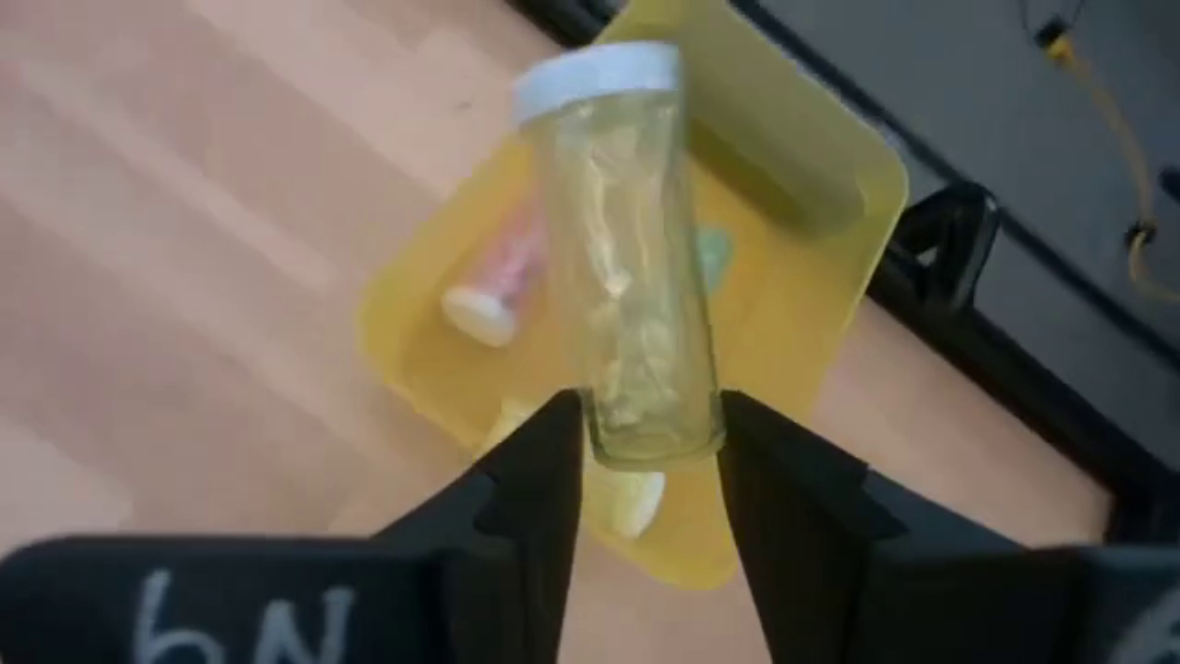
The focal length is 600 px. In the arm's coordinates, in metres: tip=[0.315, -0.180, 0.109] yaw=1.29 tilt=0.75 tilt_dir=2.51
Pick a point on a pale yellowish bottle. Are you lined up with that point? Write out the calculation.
Pale yellowish bottle: pixel (618, 260)
Where the gripper would land if it went straight down: (644, 432)
Offset right in the picture ≈ -0.011 m
Offset up in the picture ≈ 0.025 m
Picture right, in the arm's axes = (cos(yaw), sin(yaw)) = (cos(1.29), sin(1.29)) = (0.277, 0.961)
Picture up, in the arm's axes = (-sin(yaw), cos(yaw)) = (-0.961, 0.277)
Move = offset right × picture right + offset up × picture up = -0.011 × (0.277, 0.961) + 0.025 × (-0.961, 0.277) = (-0.027, -0.004) m
New position = tip + move = (0.315, -0.180) + (-0.027, -0.004) = (0.288, -0.184) m
Length of the move = √((-0.027)² + (-0.004)²) = 0.027 m
Lined up (within 0.02 m)? 0.027 ≥ 0.02, so no
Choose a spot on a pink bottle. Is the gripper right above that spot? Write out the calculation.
Pink bottle: pixel (500, 284)
Where the gripper would land if it went straight down: (644, 432)
Offset right in the picture ≈ -0.014 m
Offset up in the picture ≈ 0.066 m
Picture right, in the arm's axes = (cos(yaw), sin(yaw)) = (cos(1.29), sin(1.29)) = (0.277, 0.961)
Picture up, in the arm's axes = (-sin(yaw), cos(yaw)) = (-0.961, 0.277)
Move = offset right × picture right + offset up × picture up = -0.014 × (0.277, 0.961) + 0.066 × (-0.961, 0.277) = (-0.067, 0.005) m
New position = tip + move = (0.315, -0.180) + (-0.067, 0.005) = (0.248, -0.175) m
Length of the move = √((-0.067)² + 0.005²) = 0.067 m
Lined up (within 0.02 m)? 0.067 ≥ 0.02, so no
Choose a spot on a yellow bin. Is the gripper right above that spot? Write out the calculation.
Yellow bin: pixel (812, 205)
Where the gripper would land if it went straight down: (644, 432)
Offset right in the picture ≈ 0.124 m
Offset up in the picture ≈ 0.124 m
Picture right, in the arm's axes = (cos(yaw), sin(yaw)) = (cos(1.29), sin(1.29)) = (0.277, 0.961)
Picture up, in the arm's axes = (-sin(yaw), cos(yaw)) = (-0.961, 0.277)
Move = offset right × picture right + offset up × picture up = 0.124 × (0.277, 0.961) + 0.124 × (-0.961, 0.277) = (-0.085, 0.154) m
New position = tip + move = (0.315, -0.180) + (-0.085, 0.154) = (0.230, -0.026) m
Length of the move = √((-0.085)² + 0.154²) = 0.176 m
Lined up (within 0.02 m)? 0.176 ≥ 0.02, so no
